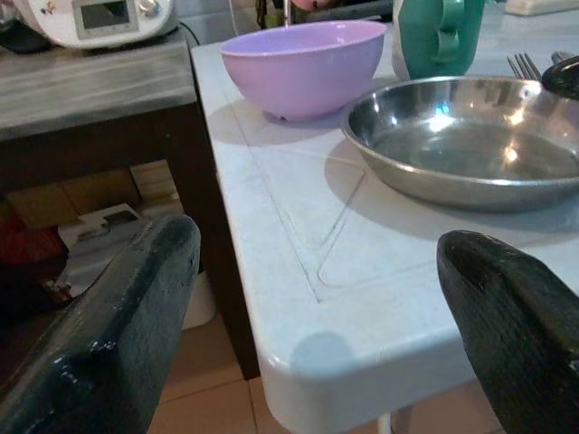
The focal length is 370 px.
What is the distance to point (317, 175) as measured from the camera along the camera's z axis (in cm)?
24.3

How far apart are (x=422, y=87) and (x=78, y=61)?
67.4 centimetres

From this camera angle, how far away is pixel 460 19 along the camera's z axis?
288 millimetres

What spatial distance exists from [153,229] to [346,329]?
8.8 cm

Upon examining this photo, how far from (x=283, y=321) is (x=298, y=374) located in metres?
0.02

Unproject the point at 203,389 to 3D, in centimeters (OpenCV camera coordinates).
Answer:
(-21.3, 41.8, 87.4)

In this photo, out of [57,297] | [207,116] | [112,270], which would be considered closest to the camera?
[112,270]

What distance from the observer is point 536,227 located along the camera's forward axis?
0.580 feet

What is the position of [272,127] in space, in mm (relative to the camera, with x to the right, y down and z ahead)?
(-17, -75, 319)

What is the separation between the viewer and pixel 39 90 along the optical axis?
20.98 inches

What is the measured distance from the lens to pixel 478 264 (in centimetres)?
8.2

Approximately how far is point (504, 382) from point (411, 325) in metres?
0.07

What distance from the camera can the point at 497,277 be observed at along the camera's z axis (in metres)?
0.07

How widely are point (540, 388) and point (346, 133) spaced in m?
0.17

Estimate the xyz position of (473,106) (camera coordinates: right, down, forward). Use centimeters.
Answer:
(13.3, -8.0, 26.9)

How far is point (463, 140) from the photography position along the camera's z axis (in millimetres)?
252

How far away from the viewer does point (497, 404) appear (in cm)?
7.4

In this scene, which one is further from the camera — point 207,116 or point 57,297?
point 57,297

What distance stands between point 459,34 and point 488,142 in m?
0.11

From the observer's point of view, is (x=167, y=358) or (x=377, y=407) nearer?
(x=167, y=358)

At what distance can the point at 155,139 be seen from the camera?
487mm

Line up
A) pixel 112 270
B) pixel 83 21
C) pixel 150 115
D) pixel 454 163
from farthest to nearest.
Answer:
pixel 83 21
pixel 150 115
pixel 454 163
pixel 112 270

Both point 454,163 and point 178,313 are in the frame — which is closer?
point 178,313
